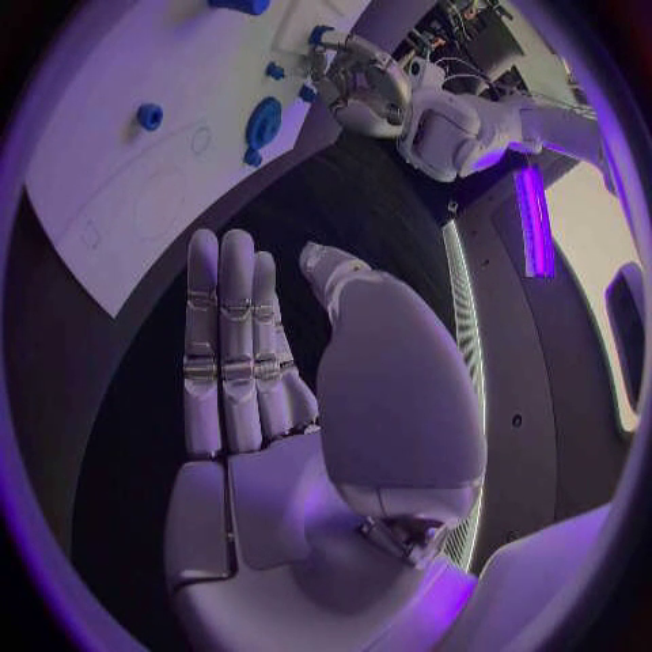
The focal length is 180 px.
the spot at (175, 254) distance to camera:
20.3 cm
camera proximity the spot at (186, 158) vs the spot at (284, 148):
the spot at (186, 158)
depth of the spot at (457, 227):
196.1 cm
